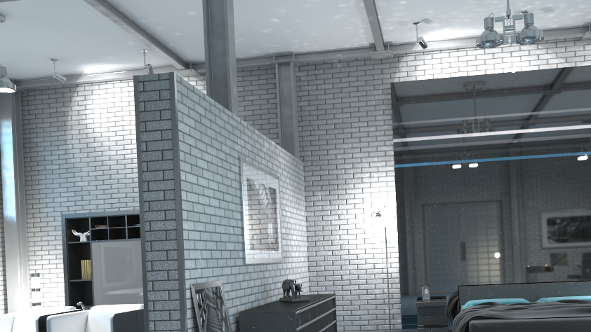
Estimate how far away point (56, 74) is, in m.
8.415
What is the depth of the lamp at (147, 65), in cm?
830.7
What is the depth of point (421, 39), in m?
7.699
